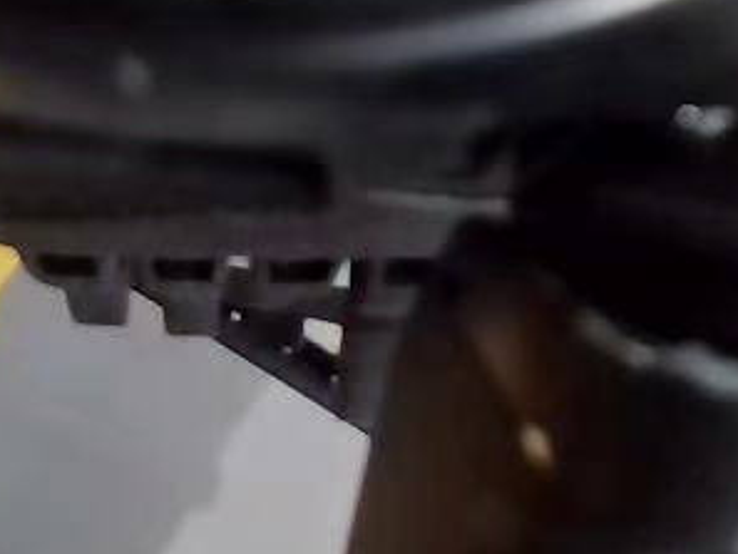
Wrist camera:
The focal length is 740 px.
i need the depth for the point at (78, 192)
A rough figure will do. 6 cm.
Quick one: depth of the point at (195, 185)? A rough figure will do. 6 cm.
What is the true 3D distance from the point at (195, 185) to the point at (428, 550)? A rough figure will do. 4 cm.
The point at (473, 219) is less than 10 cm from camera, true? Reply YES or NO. YES.
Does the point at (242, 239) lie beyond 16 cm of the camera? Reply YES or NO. NO.
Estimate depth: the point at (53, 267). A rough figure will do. 8 cm.
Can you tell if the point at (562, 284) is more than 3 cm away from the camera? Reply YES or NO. YES.
